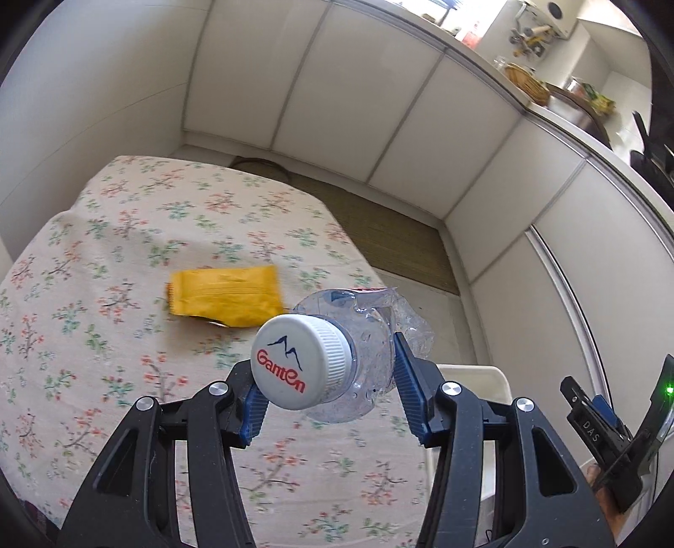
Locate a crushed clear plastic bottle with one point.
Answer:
(362, 358)

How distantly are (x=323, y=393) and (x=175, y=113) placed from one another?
1.046 metres

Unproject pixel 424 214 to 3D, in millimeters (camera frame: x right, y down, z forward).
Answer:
(397, -277, 1101)

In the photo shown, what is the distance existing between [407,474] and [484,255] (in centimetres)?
78.8

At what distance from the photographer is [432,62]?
0.594m

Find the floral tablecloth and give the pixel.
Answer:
(105,274)

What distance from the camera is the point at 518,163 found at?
0.696 meters

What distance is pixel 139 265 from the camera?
0.817 ft

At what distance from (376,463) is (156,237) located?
0.372 meters

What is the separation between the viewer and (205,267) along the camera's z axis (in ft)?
0.944

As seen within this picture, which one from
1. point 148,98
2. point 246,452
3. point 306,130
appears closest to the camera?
point 246,452

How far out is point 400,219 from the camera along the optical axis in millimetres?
1092

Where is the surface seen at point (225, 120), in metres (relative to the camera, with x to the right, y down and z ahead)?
(-0.413, -0.578, 0.779)

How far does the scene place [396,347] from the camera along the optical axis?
10.8 centimetres

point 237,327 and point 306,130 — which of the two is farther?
point 306,130

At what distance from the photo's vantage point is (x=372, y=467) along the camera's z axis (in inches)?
8.74

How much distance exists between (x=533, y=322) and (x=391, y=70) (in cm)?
87.5

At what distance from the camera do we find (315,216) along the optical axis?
0.440m

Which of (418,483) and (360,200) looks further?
(360,200)
